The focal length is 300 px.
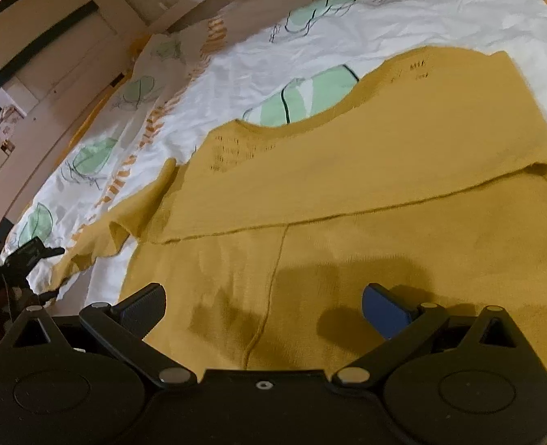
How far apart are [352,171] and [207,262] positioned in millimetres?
132

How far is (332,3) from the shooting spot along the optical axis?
0.49 metres

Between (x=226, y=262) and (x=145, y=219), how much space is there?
0.526ft

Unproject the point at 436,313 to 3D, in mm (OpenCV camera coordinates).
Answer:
(51, 28, 82)

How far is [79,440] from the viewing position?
0.106 ft

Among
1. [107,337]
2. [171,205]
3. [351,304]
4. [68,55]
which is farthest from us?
[68,55]

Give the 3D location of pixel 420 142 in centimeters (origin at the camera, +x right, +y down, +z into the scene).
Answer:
(9.6, -5.1, 17.7)

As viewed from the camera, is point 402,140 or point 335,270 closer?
point 335,270

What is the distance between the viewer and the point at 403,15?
30.5 centimetres

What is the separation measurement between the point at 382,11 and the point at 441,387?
1.518 feet

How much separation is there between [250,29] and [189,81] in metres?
0.23

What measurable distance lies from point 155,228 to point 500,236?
315 mm

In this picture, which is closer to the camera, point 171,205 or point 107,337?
point 107,337

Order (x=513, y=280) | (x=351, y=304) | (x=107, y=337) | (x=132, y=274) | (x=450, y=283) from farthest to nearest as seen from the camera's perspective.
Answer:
(x=132, y=274), (x=351, y=304), (x=450, y=283), (x=513, y=280), (x=107, y=337)

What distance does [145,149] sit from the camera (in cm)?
53.1

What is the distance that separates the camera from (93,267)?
358 mm

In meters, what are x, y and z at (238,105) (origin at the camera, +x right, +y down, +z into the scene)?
(-0.050, -0.170, 0.417)

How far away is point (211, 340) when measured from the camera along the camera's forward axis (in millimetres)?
183

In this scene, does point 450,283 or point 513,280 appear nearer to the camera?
point 513,280

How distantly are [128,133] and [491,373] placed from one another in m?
0.79

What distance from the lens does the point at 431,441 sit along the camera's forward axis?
3.5cm

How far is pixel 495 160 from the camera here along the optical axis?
0.14 meters

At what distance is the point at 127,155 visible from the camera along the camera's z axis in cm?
62.0
